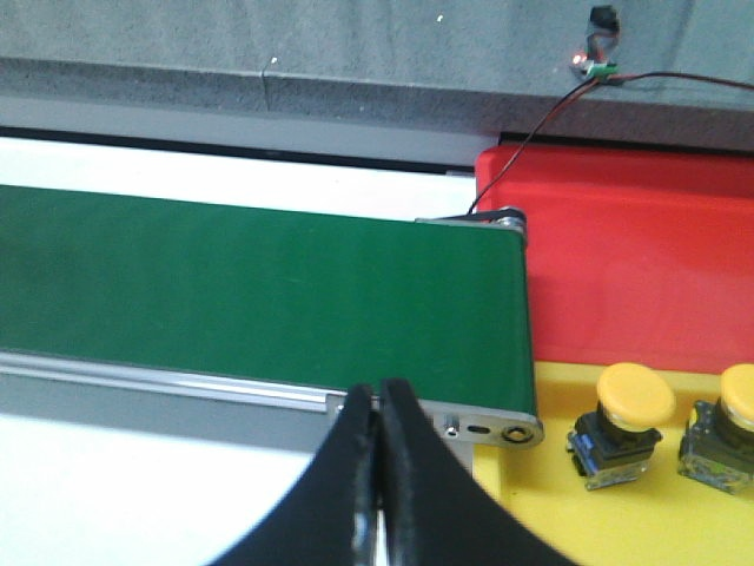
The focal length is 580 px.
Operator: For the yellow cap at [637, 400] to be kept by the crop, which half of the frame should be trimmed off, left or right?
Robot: left
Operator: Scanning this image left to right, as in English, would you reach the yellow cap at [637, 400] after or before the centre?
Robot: after
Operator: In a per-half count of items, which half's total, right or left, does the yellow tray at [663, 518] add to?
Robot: right
